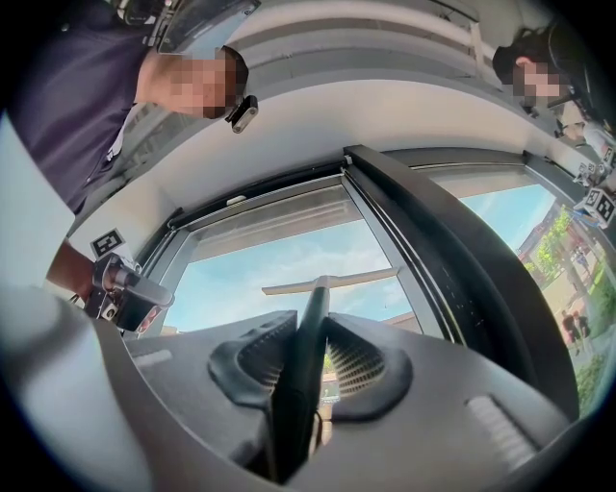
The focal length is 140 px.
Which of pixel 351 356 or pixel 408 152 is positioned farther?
pixel 408 152

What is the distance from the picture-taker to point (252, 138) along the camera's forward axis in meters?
0.480

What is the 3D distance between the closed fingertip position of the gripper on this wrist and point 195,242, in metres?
0.730

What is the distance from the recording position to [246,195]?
0.503 meters

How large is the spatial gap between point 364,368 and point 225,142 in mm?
736

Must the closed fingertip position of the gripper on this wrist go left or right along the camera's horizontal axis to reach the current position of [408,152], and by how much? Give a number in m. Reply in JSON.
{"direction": "right", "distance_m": 0.453}

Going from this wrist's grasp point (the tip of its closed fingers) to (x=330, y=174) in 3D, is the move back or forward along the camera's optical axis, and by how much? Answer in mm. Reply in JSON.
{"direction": "forward", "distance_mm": 386}

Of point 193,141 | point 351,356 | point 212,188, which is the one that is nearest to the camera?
point 351,356

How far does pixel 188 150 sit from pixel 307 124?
0.516 m

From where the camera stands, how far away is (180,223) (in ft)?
1.783

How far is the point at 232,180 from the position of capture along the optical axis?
58.7 cm

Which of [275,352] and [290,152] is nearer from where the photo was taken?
[275,352]

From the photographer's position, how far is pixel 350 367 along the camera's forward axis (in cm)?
7.6

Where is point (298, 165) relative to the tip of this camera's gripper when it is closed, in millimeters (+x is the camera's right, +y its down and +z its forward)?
(-44, -400, 473)

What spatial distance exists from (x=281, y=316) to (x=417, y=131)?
2.782 ft

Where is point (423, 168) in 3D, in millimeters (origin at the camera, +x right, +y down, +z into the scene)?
(483, -338, 498)

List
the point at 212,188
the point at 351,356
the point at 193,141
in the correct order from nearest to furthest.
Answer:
1. the point at 351,356
2. the point at 193,141
3. the point at 212,188

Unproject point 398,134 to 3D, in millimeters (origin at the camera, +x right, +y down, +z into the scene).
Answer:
(384, -494, 491)

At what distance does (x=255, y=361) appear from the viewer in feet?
0.207

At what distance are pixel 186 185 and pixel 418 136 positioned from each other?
3.682ft

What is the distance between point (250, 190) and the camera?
19.41 inches

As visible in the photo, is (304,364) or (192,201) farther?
(192,201)

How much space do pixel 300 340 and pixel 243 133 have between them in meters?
0.678

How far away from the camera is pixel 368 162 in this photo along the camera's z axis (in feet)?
1.116

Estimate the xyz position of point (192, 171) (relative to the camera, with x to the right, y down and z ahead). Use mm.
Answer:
(-538, -345, 522)

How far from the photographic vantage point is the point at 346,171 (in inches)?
18.10

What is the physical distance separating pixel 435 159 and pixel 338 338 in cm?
84.2
